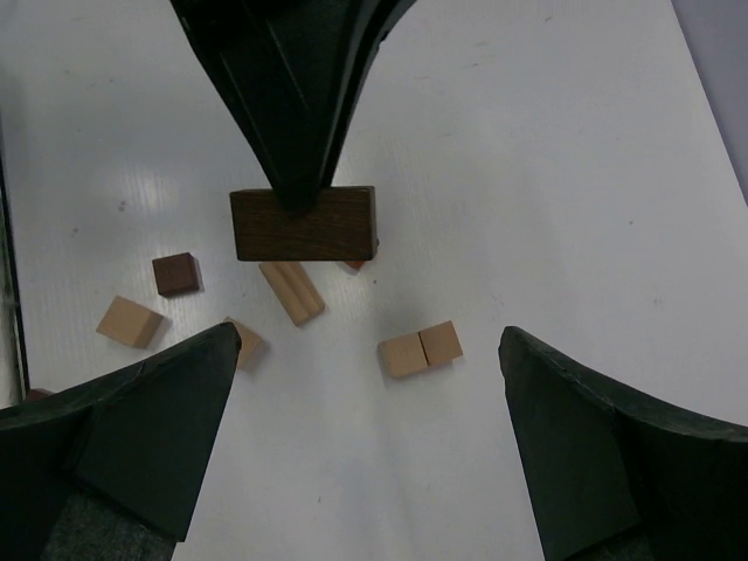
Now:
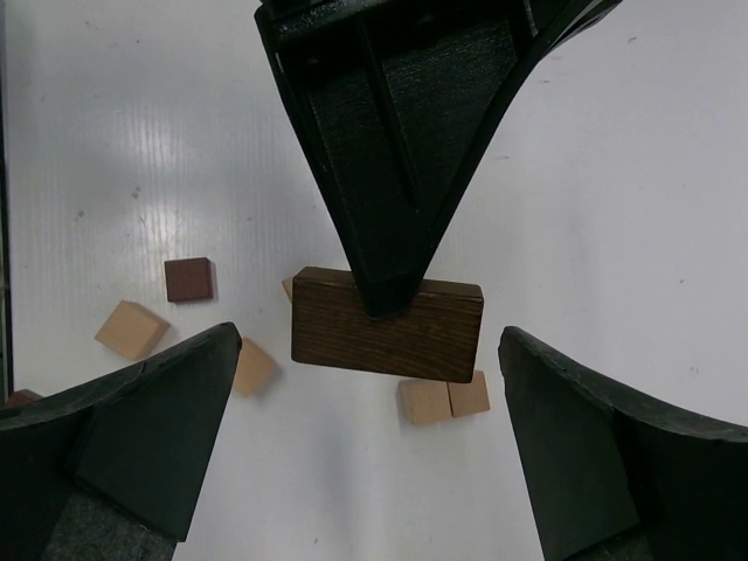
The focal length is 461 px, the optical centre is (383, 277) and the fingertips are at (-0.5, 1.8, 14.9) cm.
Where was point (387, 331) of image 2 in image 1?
[302, 225]
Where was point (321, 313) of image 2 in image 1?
[254, 218]
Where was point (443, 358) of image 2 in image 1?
[347, 241]
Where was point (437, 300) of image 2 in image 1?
[334, 195]
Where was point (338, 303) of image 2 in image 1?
[263, 207]
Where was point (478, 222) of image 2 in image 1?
[433, 195]
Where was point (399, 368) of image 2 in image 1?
[316, 254]
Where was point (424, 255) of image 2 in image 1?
[317, 157]
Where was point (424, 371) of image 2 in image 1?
[334, 253]
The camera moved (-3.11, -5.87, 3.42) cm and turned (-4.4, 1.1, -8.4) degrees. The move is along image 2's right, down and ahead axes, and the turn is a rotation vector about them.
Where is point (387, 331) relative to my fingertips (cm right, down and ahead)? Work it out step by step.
Match in image 1: (302, 225)
Lens distortion: small
With the camera's turn undone = (302, 225) rotated by (4.4, -1.1, 8.4) degrees = (303, 176)
Disparity in y = 176 - 331 = -155 px
Pixels from centre = 176 - 277 = -101 px
Depth = (focal length × move down - pixels from centre × move ahead) / disparity = (461 × (-5.87) - (-101) × 3.42) / (-155) = (-2706.07 - (-345.42)) / (-155) = -2360.65 / (-155) = 15.2 cm
Right of the camera = (x - centre x) × depth / focal length = (387 - 383) × 15.2 / 461 = 0.1 cm
Down from the camera = (y - centre y) × depth / focal length = (331 - 277) × 15.2 / 461 = 1.8 cm
Offset = (right, down, depth) - fingertips = (0.1, 1.8, 15.2) - (-0.5, 1.8, 14.9) = (0.6, 0.0, 0.3) cm
Between the fingers? yes
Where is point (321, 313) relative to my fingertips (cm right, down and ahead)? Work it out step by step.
Match in image 1: (254, 218)
Lens distortion: small
With the camera's turn undone = (254, 218) rotated by (4.4, -1.1, 8.4) degrees = (255, 162)
Disparity in y = 162 - 313 = -151 px
Pixels from centre = 162 - 277 = -115 px
Depth = (focal length × move down - pixels from centre × move ahead) / disparity = (461 × (-5.87) - (-115) × 3.42) / (-151) = (-2706.07 - (-393.3)) / (-151) = -2312.77 / (-151) = 15.3 cm
Right of the camera = (x - centre x) × depth / focal length = (321 - 383) × 15.3 / 461 = -2.1 cm
Down from the camera = (y - centre y) × depth / focal length = (313 - 277) × 15.3 / 461 = 1.2 cm
Offset = (right, down, depth) - fingertips = (-2.1, 1.2, 15.3) - (-0.5, 1.8, 14.9) = (-1.6, -0.6, 0.4) cm
Between the fingers? maybe
